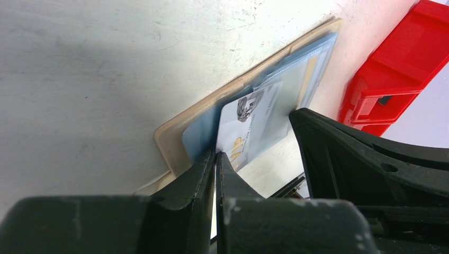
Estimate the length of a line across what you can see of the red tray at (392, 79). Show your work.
Real size: about 8.3 cm
Opposite edges: (376, 48), (423, 89)
Size in pixels = sqrt((423 - 376)^2 + (89 - 48)^2) = 62 px
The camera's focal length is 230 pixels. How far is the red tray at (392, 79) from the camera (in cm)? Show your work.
Distance from the camera = focal length * real size / size in pixels = 230 * 8.3 / 62 = 30.8 cm
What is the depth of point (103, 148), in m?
0.095
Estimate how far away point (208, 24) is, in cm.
9.3
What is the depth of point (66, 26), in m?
0.061
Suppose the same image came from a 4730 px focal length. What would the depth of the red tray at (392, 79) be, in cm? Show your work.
Distance from the camera = focal length * real size / size in pixels = 4730 * 8.3 / 62 = 633.2 cm
